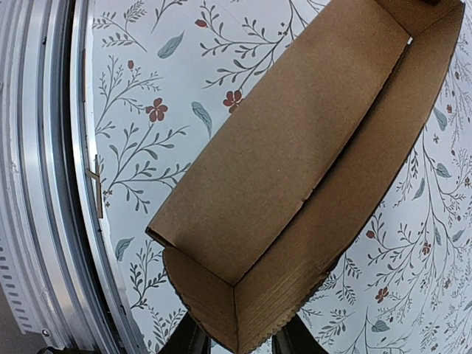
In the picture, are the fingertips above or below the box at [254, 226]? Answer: below
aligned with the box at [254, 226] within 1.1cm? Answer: nope
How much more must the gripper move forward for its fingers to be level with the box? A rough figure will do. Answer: ~3cm
